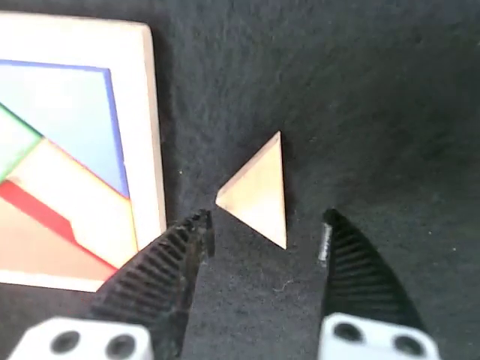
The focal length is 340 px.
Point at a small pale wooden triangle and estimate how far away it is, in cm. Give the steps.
Pixel: (259, 193)
Endpoints: (218, 193), (283, 190)
Span in pixels = sqrt((283 - 218)^2 + (193 - 190)^2) = 65 px
True span: about 2.5 cm
Distance = focal length * true span / span in pixels = 340 * 2.5 / 65 = 13.1 cm
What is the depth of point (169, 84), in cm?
10.9
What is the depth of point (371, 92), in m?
0.107
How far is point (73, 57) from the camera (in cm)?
9.7
